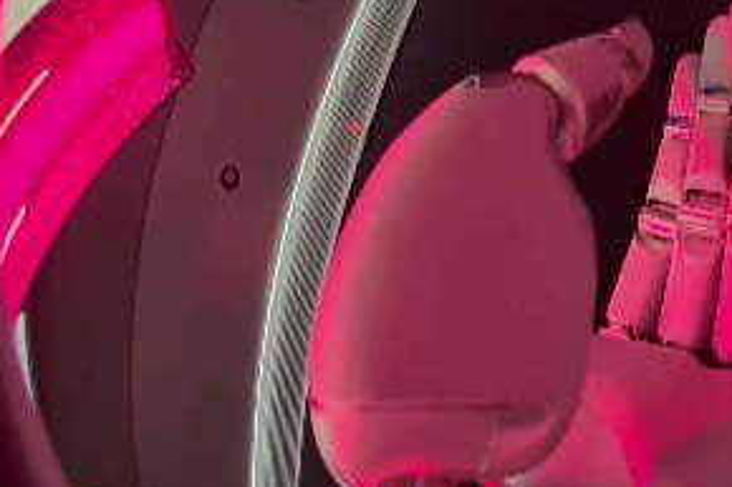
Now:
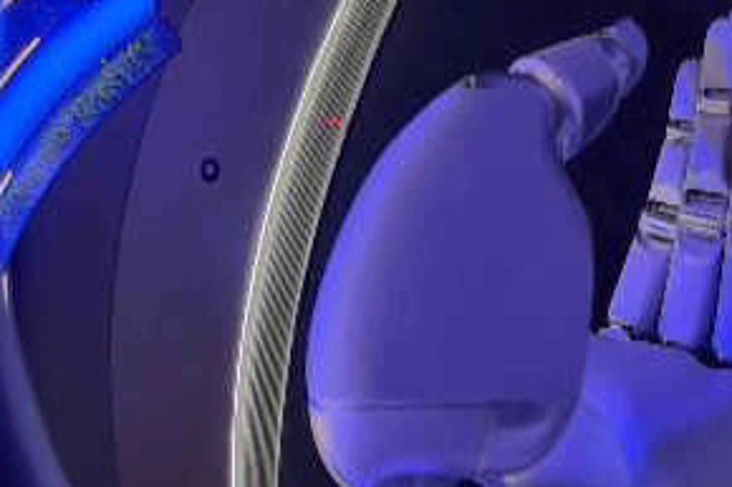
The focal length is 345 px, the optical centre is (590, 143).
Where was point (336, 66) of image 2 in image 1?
[355, 71]
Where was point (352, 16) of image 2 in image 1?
[369, 20]
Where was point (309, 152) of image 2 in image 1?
[328, 158]
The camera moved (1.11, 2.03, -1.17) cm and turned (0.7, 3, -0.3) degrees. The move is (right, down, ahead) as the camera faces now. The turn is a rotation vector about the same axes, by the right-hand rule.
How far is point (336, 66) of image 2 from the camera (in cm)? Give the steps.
Same point in image 1: (355, 71)
Lens distortion: too large to triangulate
Depth by eye ~ 97.8 cm
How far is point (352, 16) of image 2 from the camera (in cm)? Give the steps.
Same point in image 1: (369, 20)
Lens distortion: too large to triangulate
Depth by eye ~ 102.9 cm
